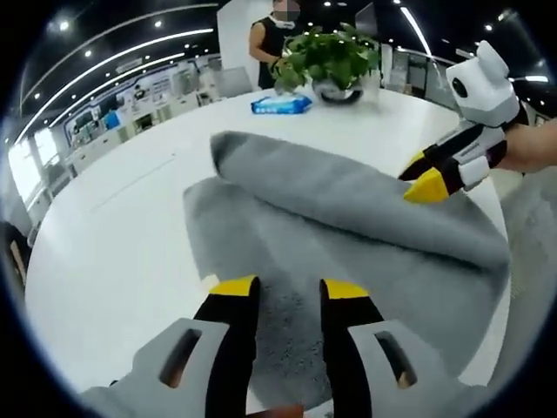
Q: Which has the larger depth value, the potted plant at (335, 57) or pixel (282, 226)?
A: the potted plant at (335, 57)
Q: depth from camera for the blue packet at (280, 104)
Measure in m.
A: about 0.470 metres
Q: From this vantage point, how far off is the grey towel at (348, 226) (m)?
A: about 0.147 metres
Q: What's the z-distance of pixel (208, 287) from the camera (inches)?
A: about 4.9 inches
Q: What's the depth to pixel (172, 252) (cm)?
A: about 15.0 centimetres
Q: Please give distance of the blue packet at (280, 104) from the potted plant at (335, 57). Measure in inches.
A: about 9.3 inches
